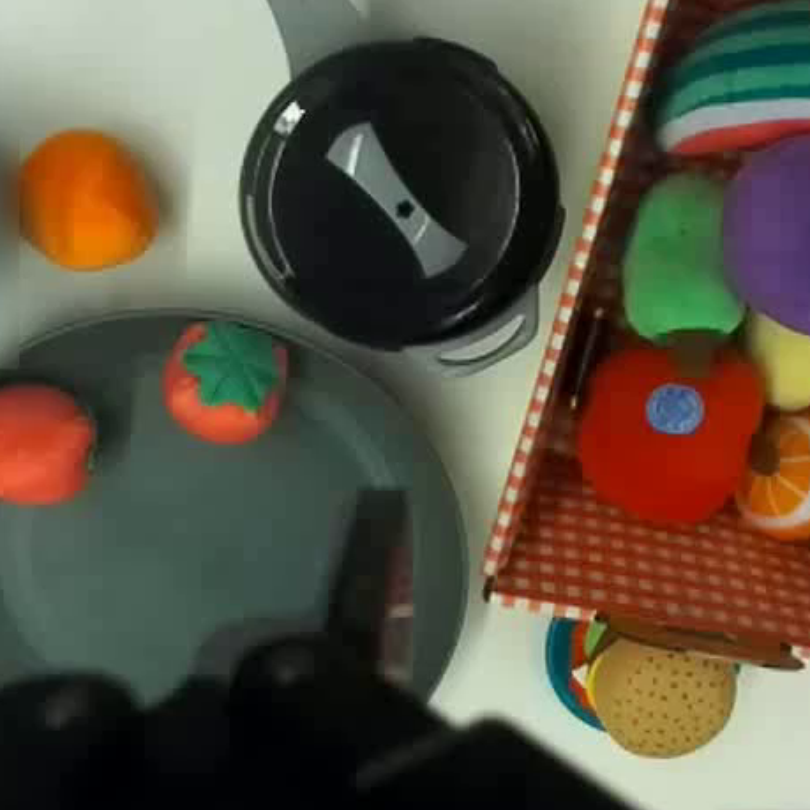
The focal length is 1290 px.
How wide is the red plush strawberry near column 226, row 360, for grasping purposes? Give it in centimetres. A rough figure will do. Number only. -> 5
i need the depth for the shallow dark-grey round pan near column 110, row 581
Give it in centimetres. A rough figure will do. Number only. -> 60
